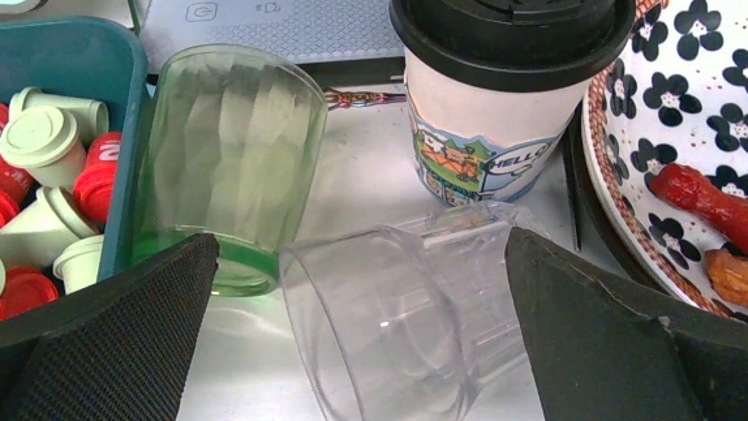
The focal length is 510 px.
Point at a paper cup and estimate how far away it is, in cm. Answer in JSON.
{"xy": [34, 239], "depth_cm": 23.0}
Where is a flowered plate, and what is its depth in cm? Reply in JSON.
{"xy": [686, 97], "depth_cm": 24.3}
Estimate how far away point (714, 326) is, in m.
0.08
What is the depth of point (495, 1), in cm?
16.4
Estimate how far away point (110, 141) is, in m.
0.26
